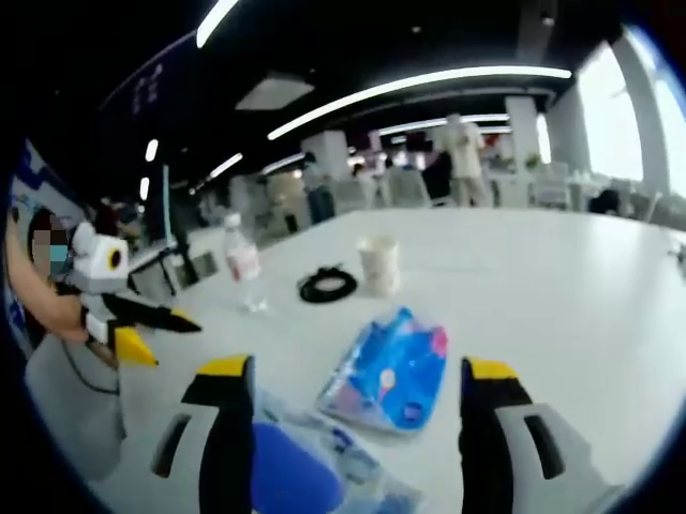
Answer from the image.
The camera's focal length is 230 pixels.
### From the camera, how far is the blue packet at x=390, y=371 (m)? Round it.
approx. 0.19 meters

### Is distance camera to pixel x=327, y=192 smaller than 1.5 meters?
no

